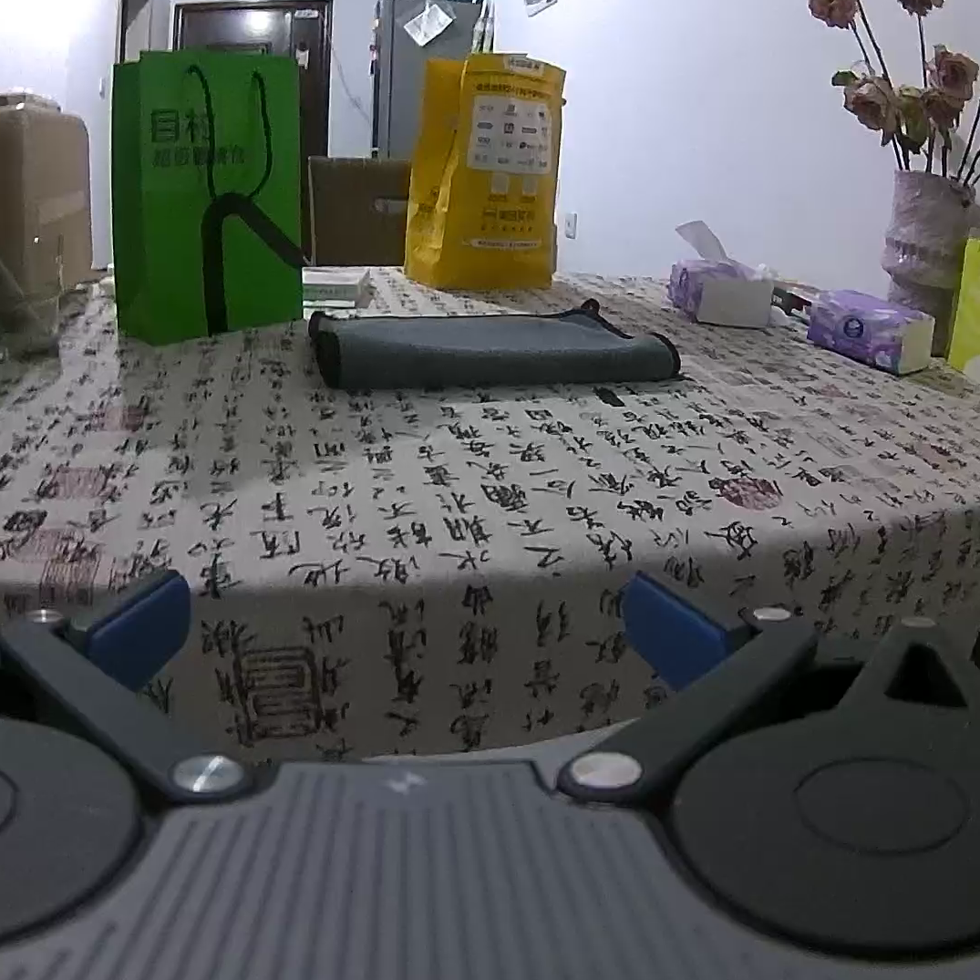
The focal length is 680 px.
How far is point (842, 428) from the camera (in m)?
0.448
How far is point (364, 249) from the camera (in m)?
1.530
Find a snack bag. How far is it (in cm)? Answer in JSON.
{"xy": [486, 159], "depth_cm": 78.4}
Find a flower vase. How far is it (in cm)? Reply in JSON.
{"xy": [932, 221], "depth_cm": 64.6}
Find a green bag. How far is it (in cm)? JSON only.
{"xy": [208, 127], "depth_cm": 55.3}
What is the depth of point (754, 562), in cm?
29.5
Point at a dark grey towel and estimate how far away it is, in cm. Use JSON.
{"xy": [572, 345], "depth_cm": 53.4}
